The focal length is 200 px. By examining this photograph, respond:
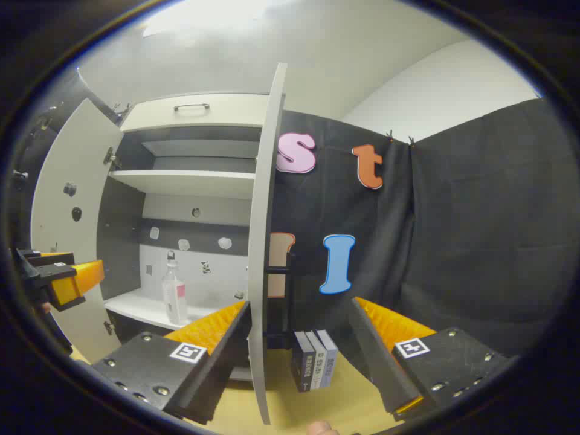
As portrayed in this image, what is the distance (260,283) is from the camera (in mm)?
175

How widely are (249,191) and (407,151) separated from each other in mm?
959

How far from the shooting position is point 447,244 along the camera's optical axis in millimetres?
641

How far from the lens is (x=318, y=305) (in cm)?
79.4

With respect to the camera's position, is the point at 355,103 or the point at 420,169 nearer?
the point at 420,169

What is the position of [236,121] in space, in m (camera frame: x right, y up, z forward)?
(-0.152, 0.306, 0.469)

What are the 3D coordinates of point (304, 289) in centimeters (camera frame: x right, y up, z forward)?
(6.1, -36.0, 79.2)

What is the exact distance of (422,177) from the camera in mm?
837

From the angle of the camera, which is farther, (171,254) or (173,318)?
(171,254)

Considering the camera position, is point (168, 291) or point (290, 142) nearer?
point (168, 291)

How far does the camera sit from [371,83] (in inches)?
55.31

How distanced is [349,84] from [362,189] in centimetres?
157.5

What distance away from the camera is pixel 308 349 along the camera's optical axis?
0.422 meters

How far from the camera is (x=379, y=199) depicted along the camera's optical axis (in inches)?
34.33

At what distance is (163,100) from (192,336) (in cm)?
74.8

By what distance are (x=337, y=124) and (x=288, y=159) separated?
1.389ft

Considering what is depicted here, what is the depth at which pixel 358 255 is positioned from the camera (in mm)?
831
